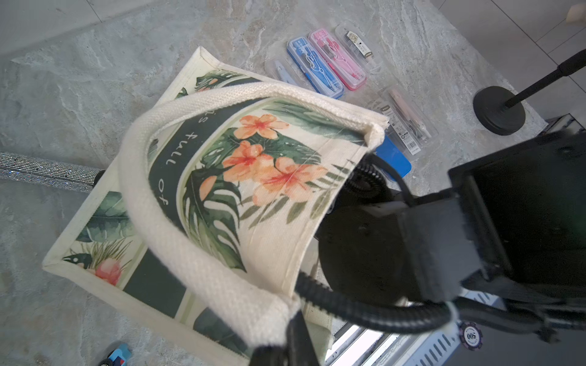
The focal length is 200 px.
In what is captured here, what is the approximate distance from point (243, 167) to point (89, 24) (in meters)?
0.541

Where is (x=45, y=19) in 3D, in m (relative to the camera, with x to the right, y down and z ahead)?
(-0.447, -0.302, 0.382)

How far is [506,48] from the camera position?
0.507 metres

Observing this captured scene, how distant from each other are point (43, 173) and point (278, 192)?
1.297ft

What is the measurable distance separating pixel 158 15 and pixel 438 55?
25.68 inches

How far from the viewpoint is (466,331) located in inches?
13.48

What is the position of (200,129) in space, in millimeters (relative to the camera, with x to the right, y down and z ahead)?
(-66, -45, 159)

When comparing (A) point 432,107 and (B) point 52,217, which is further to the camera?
(A) point 432,107

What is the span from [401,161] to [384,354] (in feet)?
1.041

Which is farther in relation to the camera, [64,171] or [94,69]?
[94,69]

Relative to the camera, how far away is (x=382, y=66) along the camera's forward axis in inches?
18.62

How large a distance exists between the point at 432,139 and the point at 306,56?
12.63 inches

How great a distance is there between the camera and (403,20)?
52.3 cm

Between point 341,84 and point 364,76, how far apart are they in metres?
0.061

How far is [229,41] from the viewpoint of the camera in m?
0.434

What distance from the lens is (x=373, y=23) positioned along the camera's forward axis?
0.506m

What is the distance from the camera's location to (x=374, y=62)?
47.2 centimetres

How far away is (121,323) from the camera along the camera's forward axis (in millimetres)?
287

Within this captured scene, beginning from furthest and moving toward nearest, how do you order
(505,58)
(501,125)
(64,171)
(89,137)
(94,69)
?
(505,58), (501,125), (94,69), (89,137), (64,171)

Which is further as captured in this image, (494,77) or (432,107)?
(494,77)

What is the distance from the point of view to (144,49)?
0.404 m

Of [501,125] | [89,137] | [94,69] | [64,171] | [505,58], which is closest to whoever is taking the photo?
[64,171]

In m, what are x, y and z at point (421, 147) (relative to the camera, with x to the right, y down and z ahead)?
(0.287, -0.086, 0.432)
